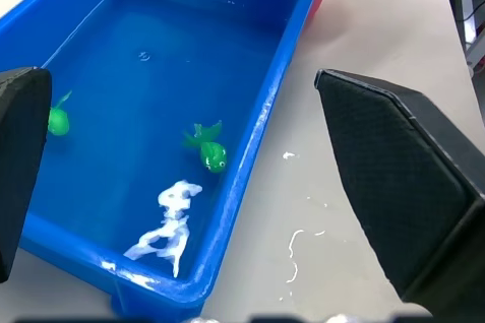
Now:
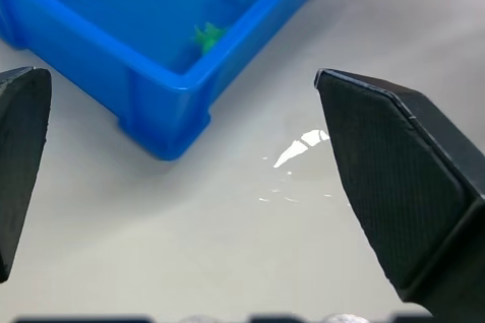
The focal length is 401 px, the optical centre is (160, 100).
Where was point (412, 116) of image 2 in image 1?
on the gripper
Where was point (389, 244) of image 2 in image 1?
on the gripper
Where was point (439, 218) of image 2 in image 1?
on the gripper
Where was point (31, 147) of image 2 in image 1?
on the gripper
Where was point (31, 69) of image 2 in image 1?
on the gripper
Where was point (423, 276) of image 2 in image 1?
on the gripper
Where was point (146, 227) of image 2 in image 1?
out of view
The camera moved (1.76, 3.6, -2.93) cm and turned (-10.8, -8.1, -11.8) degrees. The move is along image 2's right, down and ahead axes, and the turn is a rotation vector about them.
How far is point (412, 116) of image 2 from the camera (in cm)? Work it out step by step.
In image 1: it moves with the camera, so can't triangulate
Depth ≈ 6.8 cm
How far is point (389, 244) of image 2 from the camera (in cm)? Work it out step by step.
In image 1: it moves with the camera, so can't triangulate
Depth ≈ 7.2 cm
